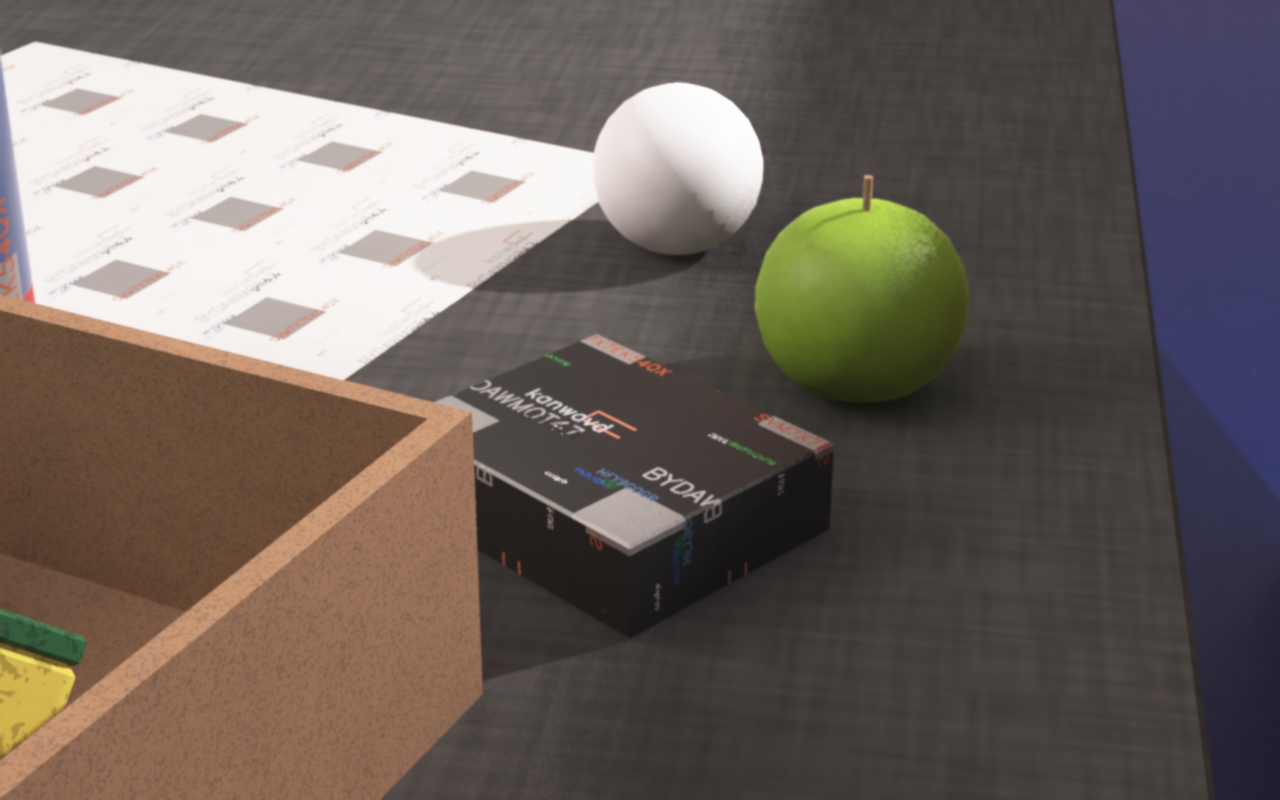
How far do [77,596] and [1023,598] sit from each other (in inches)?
9.31

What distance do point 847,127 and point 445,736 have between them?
410mm

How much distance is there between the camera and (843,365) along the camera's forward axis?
24.00 inches

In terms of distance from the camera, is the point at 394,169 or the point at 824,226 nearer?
the point at 824,226

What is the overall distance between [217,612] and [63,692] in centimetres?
4.2

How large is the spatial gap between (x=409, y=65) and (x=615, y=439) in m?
0.383

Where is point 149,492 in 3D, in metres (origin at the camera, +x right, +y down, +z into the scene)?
(-0.118, 0.022, 0.521)

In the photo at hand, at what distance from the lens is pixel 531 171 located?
0.797 m

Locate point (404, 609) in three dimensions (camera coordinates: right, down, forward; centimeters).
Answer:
(-5.1, 4.5, 46.4)

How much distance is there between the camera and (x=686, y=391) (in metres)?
0.585

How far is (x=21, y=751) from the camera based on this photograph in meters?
0.365

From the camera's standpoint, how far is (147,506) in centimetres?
52.3

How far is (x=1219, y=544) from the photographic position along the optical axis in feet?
6.288

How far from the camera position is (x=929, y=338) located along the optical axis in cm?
61.0

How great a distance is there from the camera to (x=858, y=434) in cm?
62.0

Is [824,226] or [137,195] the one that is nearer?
[824,226]

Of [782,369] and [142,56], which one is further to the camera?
[142,56]

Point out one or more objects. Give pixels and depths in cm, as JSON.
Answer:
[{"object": "box", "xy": [635, 482], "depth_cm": 54.1}]
